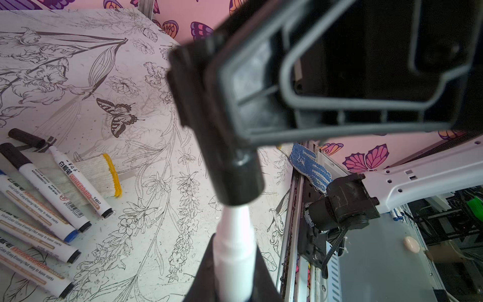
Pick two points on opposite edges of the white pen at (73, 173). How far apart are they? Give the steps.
True size ≈ 12.2 cm
Edge pixels: (50, 146), (109, 215)
Apparent size = √((109 - 50)² + (215 - 146)²) = 91 px
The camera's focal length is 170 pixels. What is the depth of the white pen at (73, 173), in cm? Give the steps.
Distance from the camera = focal length · true size / apparent size = 170 · 12.2 / 91 = 22.8 cm
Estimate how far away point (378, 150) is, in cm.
58.6
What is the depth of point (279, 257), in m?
0.336
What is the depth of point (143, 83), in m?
0.403
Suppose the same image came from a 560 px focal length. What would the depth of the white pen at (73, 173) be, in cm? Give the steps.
Distance from the camera = focal length · true size / apparent size = 560 · 12.2 / 91 = 75.1 cm
